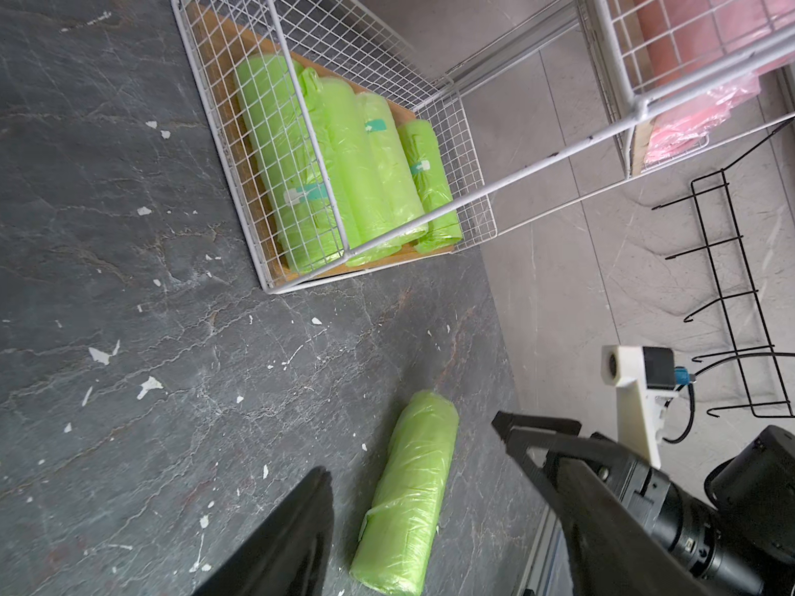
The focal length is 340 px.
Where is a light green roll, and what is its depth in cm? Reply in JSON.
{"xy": [310, 243], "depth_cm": 22.5}
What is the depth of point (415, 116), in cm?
49.2
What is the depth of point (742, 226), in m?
0.49
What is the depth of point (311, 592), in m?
0.08
